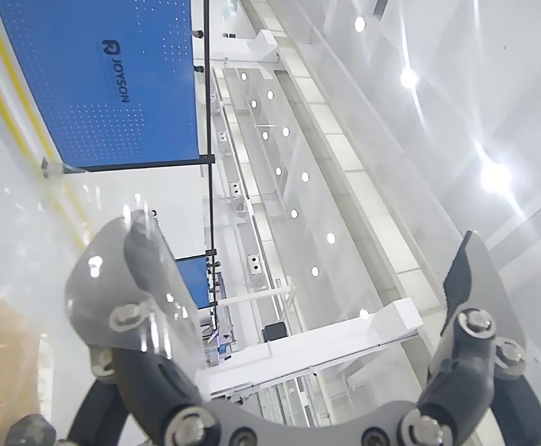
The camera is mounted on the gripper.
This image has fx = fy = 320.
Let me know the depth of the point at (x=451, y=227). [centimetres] Estimated at 447.4 cm.
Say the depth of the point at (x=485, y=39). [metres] That's 3.511 m.
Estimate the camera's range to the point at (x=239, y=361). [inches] 193.2 in or so.
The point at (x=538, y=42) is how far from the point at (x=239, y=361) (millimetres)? About 5692 mm, straight-line.
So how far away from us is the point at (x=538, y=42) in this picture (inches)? 117.7 in or so.
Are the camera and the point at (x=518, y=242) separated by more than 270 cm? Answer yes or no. yes
